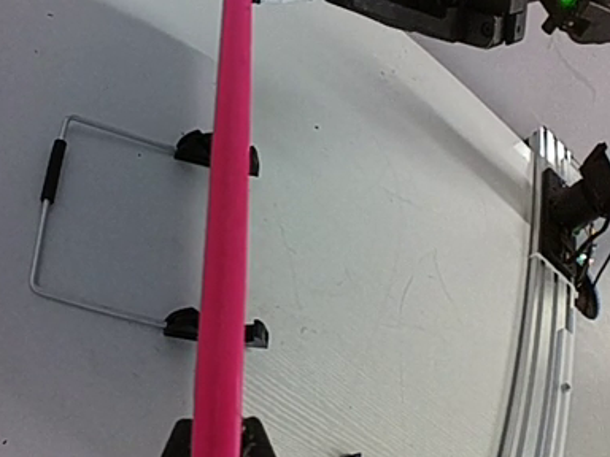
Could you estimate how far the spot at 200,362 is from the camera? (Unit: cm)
Somewhere near 7.0 centimetres.
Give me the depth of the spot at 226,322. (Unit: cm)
Roughly 7.2 centimetres from the viewpoint.
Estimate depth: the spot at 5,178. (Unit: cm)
Depth: 34.8 centimetres.
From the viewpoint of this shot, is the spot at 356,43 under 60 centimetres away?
No
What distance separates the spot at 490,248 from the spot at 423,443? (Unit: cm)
Approximately 27.9 centimetres.
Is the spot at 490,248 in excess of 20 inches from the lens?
Yes
